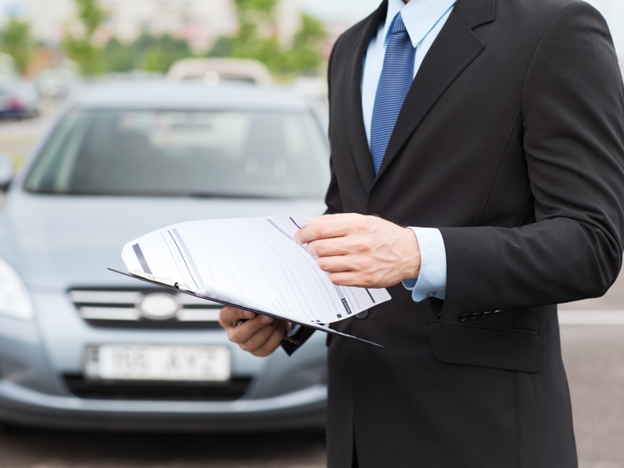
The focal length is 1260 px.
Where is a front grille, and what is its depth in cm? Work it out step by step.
Position in the image: (157, 390)
Edge pixels: (68, 387), (246, 391)
Size in the image = √((246 − 68)² + (391 − 387)²) = 178 px
Physical size ≈ 62.7 cm
Depth = focal length × physical size ÷ size in the image = 1260 × 62.7 ÷ 178 = 443.8 cm
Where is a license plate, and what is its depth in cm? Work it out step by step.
Position in the image: (157, 362)
Edge pixels: (84, 362), (229, 363)
Size in the image = √((229 − 84)² + (363 − 362)²) = 145 px
Physical size ≈ 50.6 cm
Depth = focal length × physical size ÷ size in the image = 1260 × 50.6 ÷ 145 = 439.7 cm
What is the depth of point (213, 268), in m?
2.52
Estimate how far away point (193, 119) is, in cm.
578.8
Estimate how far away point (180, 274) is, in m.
2.47
